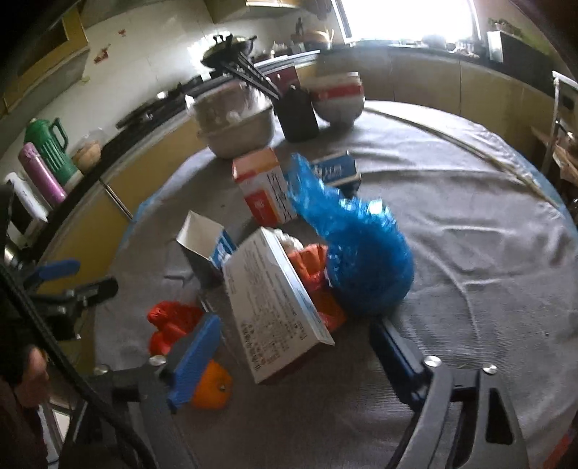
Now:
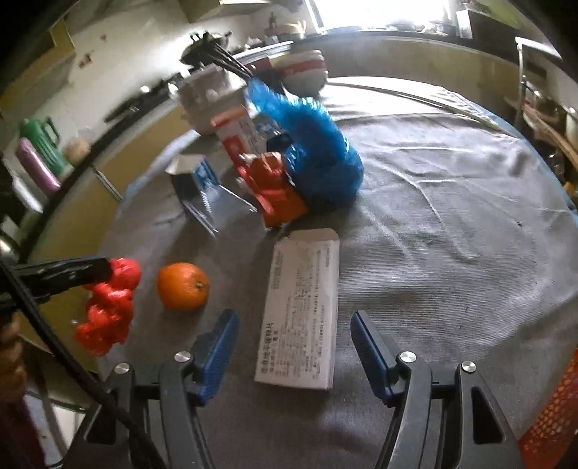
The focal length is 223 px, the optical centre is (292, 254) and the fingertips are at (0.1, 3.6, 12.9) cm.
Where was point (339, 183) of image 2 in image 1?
[385, 295]
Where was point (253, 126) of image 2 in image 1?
[283, 182]
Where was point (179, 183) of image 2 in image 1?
[193, 259]
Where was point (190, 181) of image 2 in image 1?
[207, 267]
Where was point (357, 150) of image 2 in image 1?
[405, 234]
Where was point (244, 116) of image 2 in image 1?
[273, 169]
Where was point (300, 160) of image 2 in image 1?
[345, 270]
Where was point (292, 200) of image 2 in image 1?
[329, 308]
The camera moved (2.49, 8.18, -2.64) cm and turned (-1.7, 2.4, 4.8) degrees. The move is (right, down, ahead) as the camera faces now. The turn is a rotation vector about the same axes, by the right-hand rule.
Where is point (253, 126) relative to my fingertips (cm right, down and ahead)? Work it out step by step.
In image 1: (283, 182)
Lens distortion: too large to triangulate
Depth by eye ≈ 24.7 cm
Right of the camera ≈ -5.0 cm
Down from the camera ≈ -16.3 cm
Offset = (right, down, depth) - fingertips = (-5.0, -16.3, 24.7) - (0.1, 3.6, 12.9) = (-5.1, -19.9, 11.8) cm
Between the fingers? no
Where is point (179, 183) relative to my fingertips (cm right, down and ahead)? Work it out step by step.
In image 1: (193, 259)
Lens distortion: too large to triangulate
Depth by eye ≈ 20.6 cm
Right of the camera ≈ -12.0 cm
Down from the camera ≈ -7.5 cm
Offset = (right, down, depth) - fingertips = (-12.0, -7.5, 20.6) - (0.1, 3.6, 12.9) = (-12.1, -11.1, 7.7) cm
Between the fingers? no
